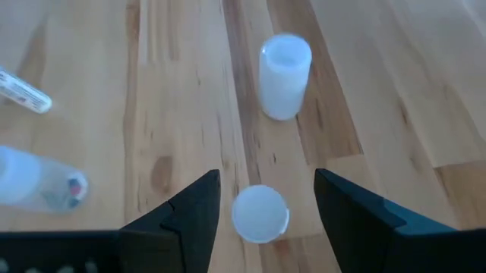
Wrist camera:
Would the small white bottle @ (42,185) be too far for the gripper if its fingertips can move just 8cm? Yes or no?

Yes

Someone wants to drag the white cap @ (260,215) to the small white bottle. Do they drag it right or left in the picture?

Left

